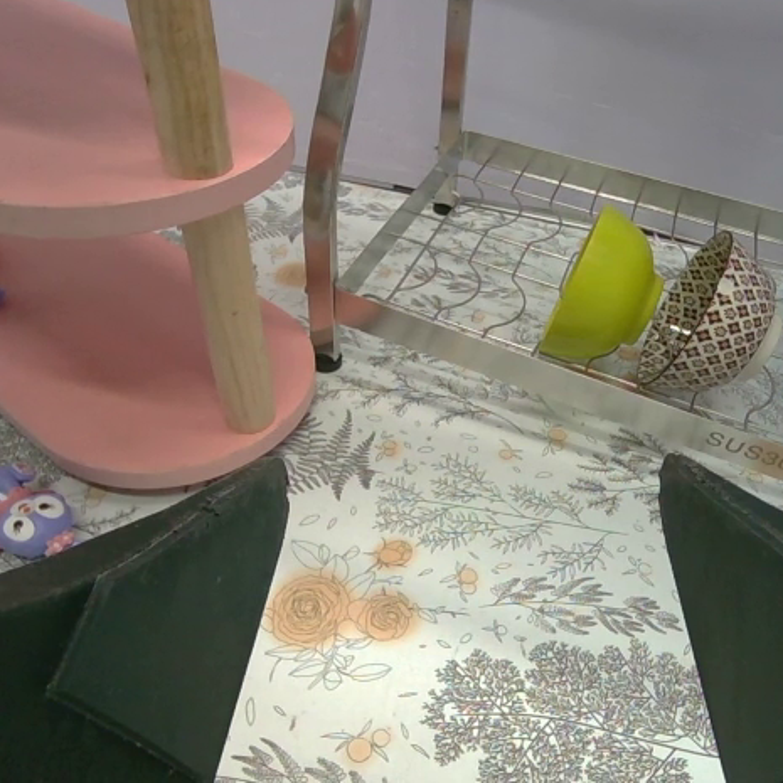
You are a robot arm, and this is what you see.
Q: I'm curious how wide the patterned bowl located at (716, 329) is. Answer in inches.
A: 2.9 in
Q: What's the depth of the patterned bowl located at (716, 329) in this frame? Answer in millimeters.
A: 401 mm
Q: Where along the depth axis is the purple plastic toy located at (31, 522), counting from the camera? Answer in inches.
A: 13.5 in
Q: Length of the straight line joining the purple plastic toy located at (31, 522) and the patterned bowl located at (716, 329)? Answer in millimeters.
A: 398 mm
